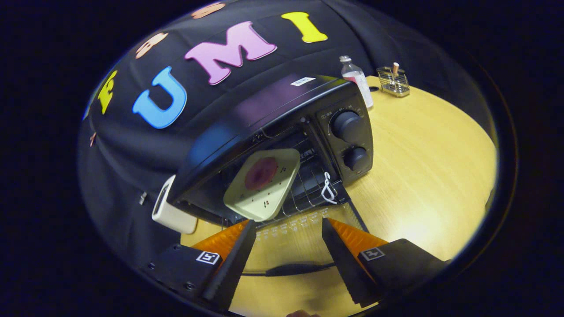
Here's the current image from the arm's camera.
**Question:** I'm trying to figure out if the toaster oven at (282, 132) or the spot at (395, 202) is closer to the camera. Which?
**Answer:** the toaster oven at (282, 132)

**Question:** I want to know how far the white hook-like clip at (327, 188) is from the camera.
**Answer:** 8.2 inches

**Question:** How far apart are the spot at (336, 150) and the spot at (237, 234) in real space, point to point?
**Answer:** 5.9 inches

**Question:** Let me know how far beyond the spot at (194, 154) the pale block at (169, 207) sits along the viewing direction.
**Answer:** 5.1 inches

